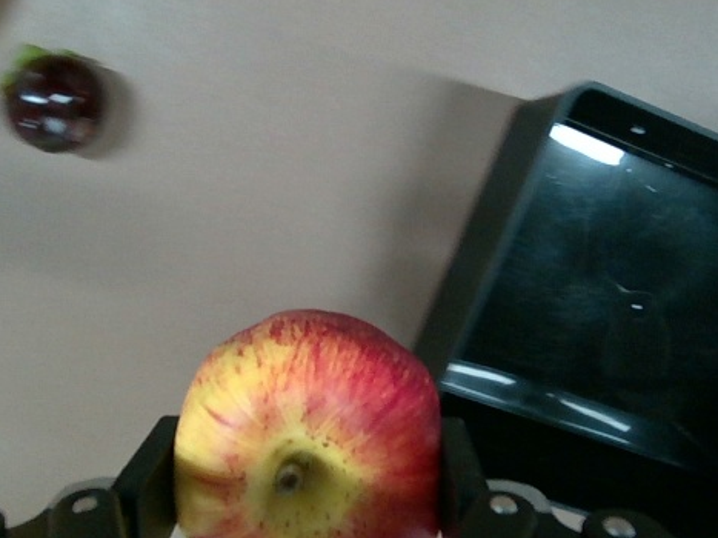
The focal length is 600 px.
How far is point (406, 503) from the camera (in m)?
0.13
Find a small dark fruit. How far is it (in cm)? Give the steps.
Pixel: (54, 94)
Edges: (45, 151), (59, 52)
Span in pixels = √((59 − 45)² + (151 − 52)²) = 100 px
True span ≈ 6.0 cm
Depth = focal length × true span / span in pixels = 600 × 6.0 / 100 = 36.0 cm
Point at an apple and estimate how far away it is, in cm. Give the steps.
Pixel: (306, 435)
Edges: (176, 455), (438, 455)
Span in pixels = 438 − 176 = 262 px
True span ≈ 6.1 cm
Depth = focal length × true span / span in pixels = 600 × 6.1 / 262 = 14.0 cm
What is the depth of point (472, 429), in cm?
43.4
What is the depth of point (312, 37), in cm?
39.5
